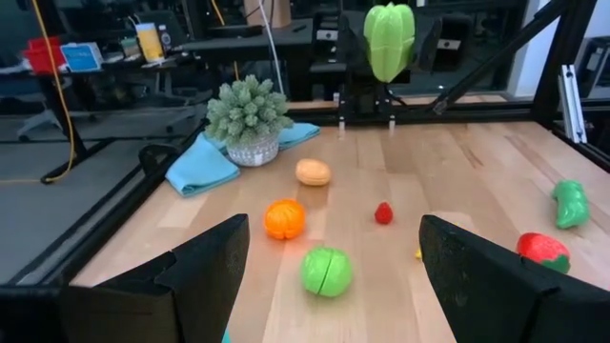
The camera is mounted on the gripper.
Give me the width of the green ball, please.
=> 5.0 cm.
What depth does the camera see the green ball at?
=> 29.4 cm.
If you measured from the camera, would the green fruit located at (391, 19) or the green veggie located at (568, 191) be closer?
=> The green fruit.
